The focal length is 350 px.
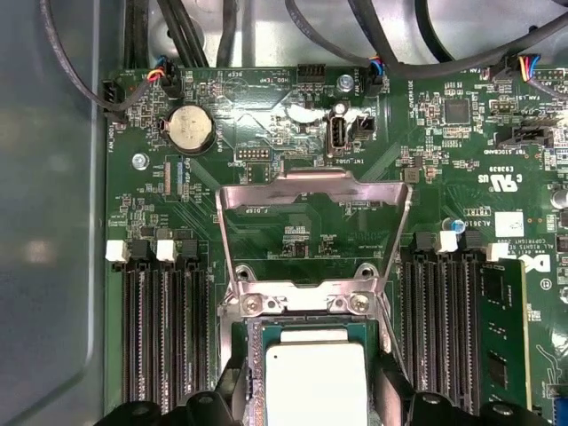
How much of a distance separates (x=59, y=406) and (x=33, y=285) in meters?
0.049

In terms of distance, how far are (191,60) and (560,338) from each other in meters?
0.217

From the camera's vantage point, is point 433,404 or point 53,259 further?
point 53,259

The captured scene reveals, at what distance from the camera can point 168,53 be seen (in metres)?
0.179

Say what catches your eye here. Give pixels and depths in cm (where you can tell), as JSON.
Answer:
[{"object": "cpu cover", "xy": [311, 191]}, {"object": "memory stick", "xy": [502, 336], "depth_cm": 13.7}]

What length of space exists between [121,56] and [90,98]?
5.0 cm

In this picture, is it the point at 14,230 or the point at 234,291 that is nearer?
the point at 14,230

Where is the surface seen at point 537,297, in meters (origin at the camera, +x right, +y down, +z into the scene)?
(0.116, 0.036, 0.159)

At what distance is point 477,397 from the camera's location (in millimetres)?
151

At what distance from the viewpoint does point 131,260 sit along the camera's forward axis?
0.148 metres

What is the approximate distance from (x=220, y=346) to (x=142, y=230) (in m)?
0.063

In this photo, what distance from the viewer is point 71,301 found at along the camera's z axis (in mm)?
137

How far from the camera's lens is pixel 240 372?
136 millimetres

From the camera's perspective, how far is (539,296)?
0.159 metres

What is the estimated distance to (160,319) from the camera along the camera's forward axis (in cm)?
15.4

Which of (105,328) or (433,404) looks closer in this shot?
(433,404)

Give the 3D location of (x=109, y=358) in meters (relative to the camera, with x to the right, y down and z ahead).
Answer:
(-0.077, 0.062, 0.154)

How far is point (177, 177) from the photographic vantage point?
0.526 ft
